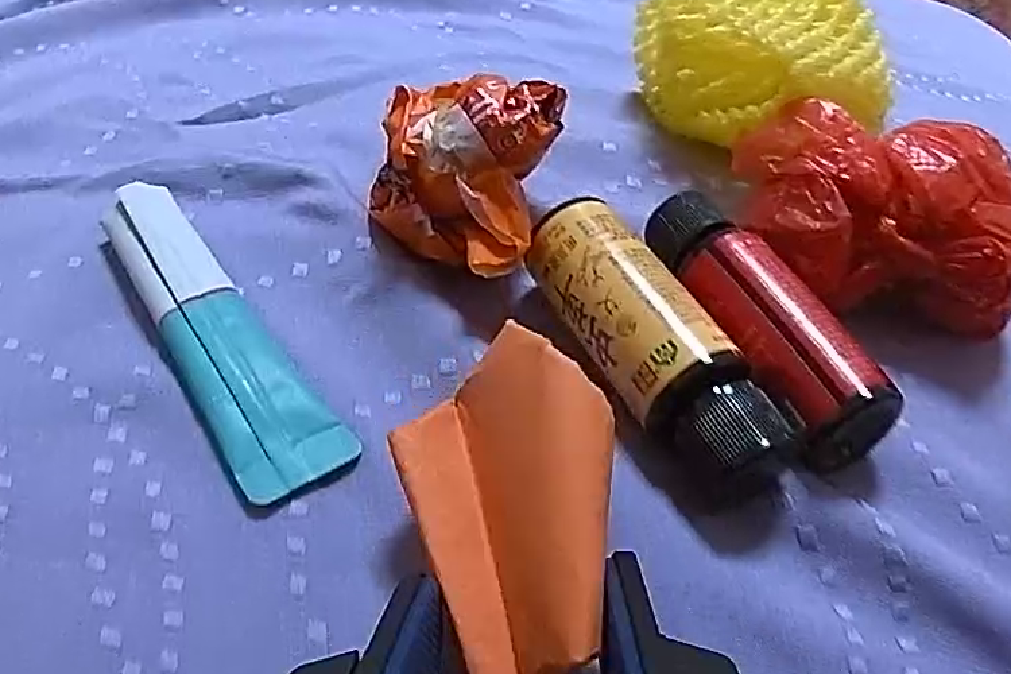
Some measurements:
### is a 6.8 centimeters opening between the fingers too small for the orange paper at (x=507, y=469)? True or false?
false

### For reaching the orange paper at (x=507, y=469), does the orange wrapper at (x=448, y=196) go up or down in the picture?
down

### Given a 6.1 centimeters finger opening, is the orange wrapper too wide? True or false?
false

